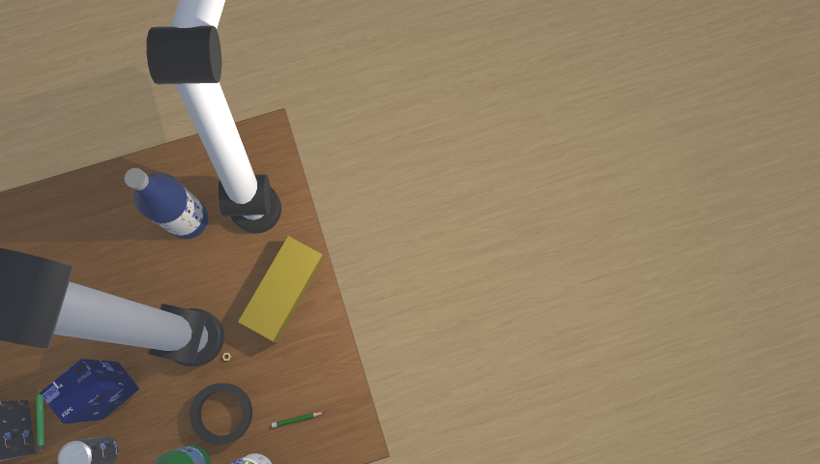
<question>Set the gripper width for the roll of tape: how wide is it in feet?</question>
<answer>0.3 ft</answer>
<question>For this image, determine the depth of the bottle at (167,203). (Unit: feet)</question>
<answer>4.3 ft</answer>
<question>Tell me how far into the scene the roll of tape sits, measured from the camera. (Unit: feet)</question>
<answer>4.7 ft</answer>
